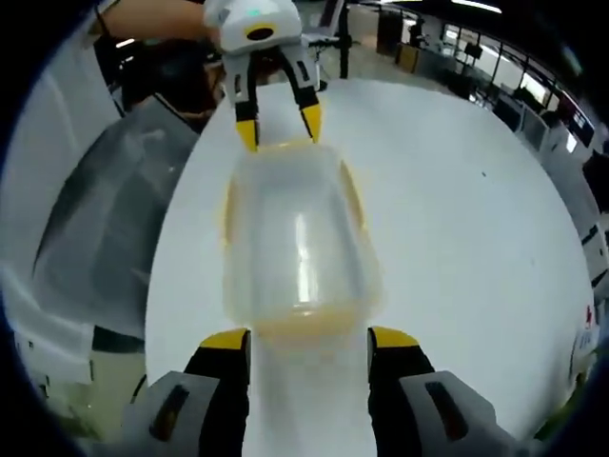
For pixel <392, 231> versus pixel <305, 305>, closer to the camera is pixel <305, 305>.
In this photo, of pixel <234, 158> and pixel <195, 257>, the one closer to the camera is pixel <195, 257>.
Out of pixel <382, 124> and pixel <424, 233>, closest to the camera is pixel <424, 233>.
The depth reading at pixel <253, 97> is 18.0 centimetres.
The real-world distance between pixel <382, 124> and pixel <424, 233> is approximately 26.4 centimetres.
